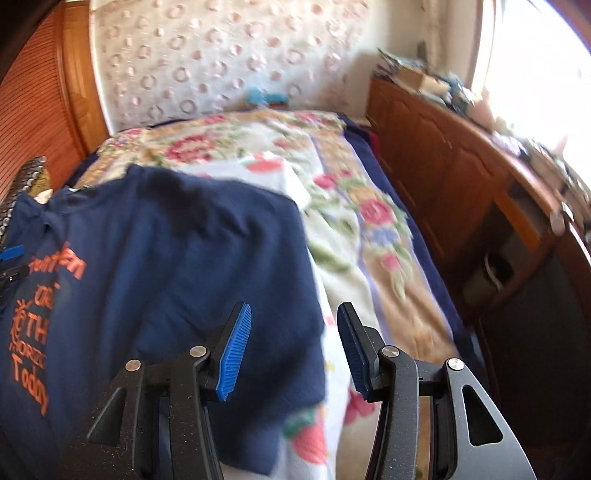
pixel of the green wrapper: no green wrapper visible
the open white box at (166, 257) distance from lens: not found
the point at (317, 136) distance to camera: 36.7 inches
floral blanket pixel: (373, 236)
